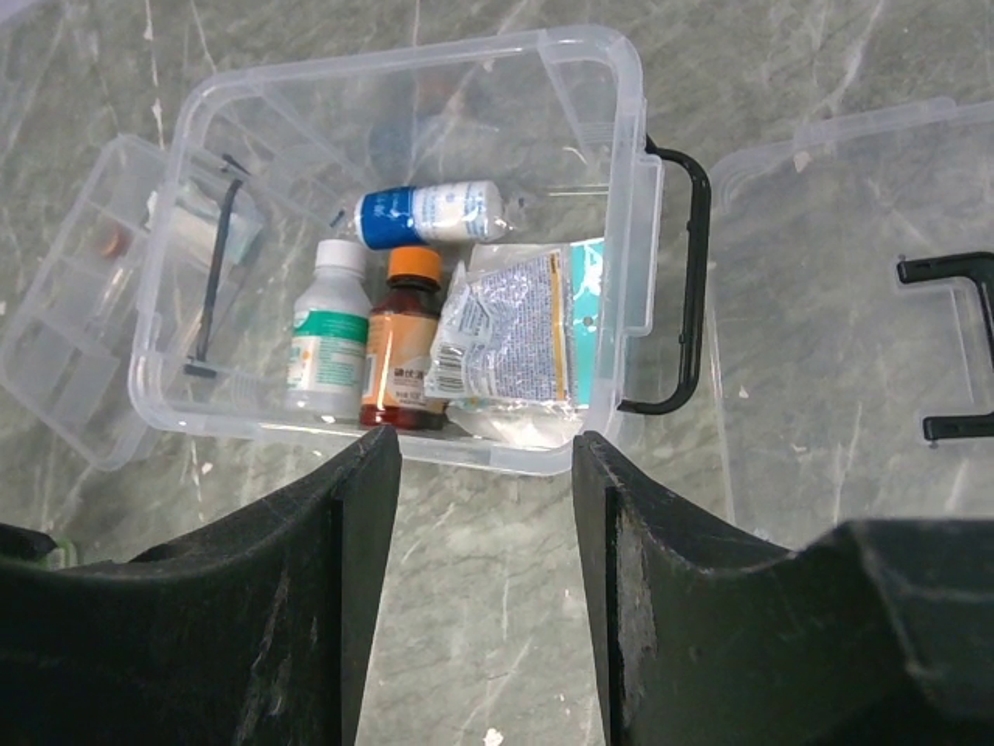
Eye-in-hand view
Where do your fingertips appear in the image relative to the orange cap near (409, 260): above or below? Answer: In the image, the fingertips are below the orange cap near (409, 260).
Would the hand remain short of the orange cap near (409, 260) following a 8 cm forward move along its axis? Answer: yes
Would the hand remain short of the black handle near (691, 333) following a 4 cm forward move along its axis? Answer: yes
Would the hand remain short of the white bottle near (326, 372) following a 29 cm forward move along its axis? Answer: no
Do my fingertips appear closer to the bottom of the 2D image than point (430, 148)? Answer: Yes.
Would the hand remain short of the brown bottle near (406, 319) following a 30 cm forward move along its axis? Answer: no
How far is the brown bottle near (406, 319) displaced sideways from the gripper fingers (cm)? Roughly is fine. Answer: Best guess: 5 cm left.
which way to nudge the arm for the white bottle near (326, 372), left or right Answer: My answer: left.
